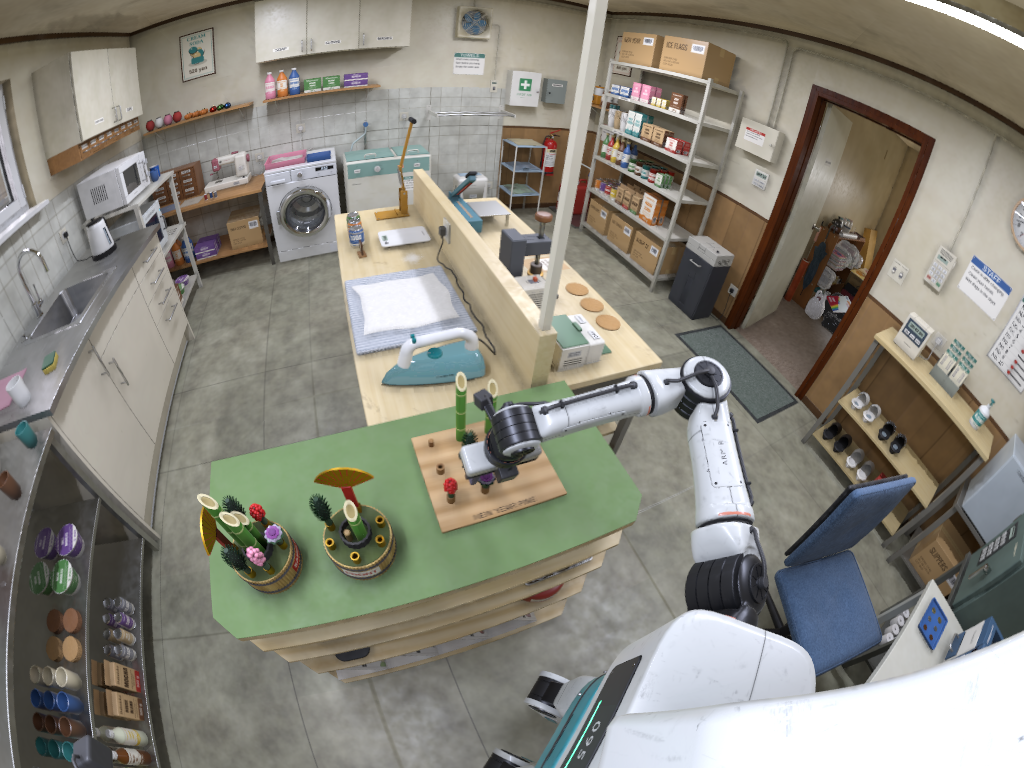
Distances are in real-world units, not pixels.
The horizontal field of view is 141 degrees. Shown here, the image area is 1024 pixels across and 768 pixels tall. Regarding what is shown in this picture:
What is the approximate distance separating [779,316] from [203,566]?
4.655m

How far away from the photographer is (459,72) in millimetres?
3082

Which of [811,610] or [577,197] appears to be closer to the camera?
[811,610]

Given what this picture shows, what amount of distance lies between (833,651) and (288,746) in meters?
1.947

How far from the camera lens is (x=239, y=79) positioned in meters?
2.303

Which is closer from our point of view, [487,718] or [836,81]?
[487,718]

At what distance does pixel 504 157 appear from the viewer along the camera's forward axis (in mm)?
3895

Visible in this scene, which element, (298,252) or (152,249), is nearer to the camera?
(152,249)

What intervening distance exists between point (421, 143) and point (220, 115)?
194.7cm

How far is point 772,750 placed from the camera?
0.070 metres

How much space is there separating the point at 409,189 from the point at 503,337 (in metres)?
2.703

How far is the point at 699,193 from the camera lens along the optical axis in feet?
9.788

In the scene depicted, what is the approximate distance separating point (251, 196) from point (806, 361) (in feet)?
16.984

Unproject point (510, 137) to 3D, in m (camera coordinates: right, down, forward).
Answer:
(-0.015, -2.527, 3.754)

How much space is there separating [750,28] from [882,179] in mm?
2873

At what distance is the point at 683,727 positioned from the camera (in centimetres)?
10.2

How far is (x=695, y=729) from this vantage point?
0.096 m

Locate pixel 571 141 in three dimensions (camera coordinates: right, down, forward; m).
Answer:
(0.113, -0.459, 0.690)

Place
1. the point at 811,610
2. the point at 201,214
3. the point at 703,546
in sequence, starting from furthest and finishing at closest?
the point at 201,214
the point at 811,610
the point at 703,546

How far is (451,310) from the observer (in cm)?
133.2

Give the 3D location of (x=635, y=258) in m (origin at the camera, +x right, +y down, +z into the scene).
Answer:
(1.083, -1.101, 3.430)

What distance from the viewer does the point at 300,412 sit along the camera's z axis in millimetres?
2052

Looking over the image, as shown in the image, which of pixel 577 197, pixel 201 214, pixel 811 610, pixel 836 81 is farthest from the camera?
pixel 577 197
